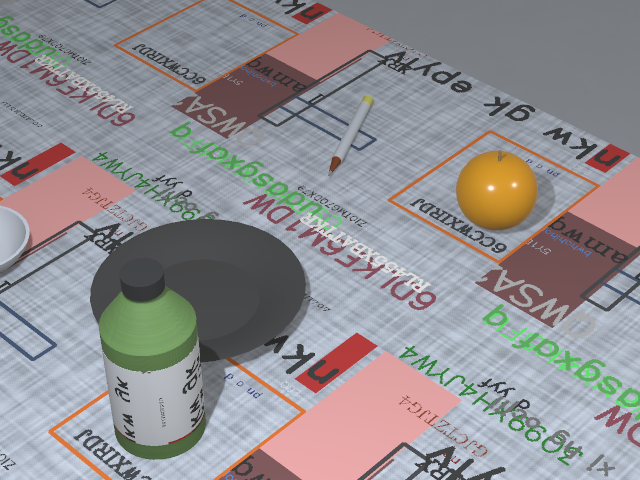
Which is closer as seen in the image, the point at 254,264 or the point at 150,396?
the point at 150,396

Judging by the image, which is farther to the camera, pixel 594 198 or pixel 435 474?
pixel 594 198

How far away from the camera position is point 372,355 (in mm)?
1112

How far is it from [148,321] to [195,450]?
127 millimetres

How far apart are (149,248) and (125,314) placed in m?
0.23

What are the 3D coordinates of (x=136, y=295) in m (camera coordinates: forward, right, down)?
(0.955, -0.123, 0.037)

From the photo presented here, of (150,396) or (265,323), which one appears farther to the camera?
(265,323)

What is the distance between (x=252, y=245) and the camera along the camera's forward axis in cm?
119.6

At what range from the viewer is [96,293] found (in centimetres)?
114.7

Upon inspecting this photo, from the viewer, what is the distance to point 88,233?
123.1 cm

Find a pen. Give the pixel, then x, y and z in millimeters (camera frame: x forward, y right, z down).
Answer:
(350,133), at (1322, 28, -99)

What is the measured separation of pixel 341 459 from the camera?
1.03 m

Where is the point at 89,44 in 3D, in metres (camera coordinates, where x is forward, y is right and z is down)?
(1.465, -0.237, -0.201)

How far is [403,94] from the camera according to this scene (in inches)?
54.66

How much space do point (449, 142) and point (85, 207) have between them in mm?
341

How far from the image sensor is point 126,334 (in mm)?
965

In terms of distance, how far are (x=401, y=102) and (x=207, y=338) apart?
0.37m

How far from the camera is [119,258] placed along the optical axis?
3.876 ft
